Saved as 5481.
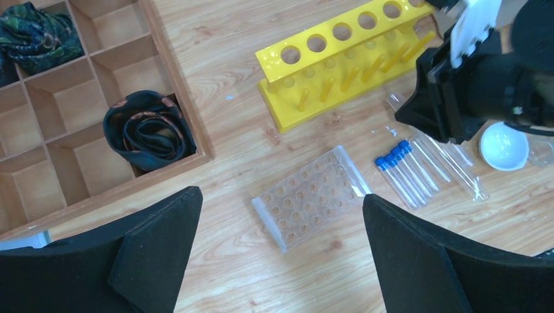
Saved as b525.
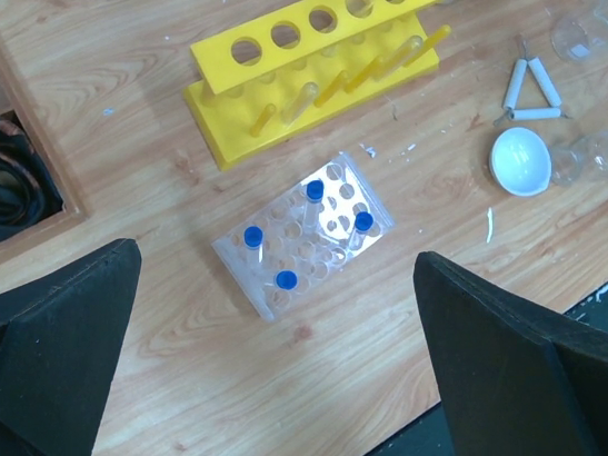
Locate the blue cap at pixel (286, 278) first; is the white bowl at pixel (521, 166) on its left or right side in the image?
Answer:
Right.
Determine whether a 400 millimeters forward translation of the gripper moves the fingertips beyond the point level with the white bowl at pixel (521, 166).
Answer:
Yes.
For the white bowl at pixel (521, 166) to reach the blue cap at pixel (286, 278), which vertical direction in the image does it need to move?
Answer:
Down.
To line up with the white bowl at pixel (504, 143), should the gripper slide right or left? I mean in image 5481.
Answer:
Right.
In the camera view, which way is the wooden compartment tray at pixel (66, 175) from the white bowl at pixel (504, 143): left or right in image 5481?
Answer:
Left.
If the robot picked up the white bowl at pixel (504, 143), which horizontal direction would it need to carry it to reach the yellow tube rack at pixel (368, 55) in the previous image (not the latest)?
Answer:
Left.
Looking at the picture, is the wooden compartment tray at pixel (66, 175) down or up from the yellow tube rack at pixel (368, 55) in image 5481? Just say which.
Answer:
Down.
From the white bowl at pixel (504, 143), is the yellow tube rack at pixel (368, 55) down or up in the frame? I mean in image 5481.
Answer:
Up.
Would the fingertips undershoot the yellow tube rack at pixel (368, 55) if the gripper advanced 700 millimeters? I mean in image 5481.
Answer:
No.
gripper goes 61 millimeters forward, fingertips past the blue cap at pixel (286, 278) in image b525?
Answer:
No.
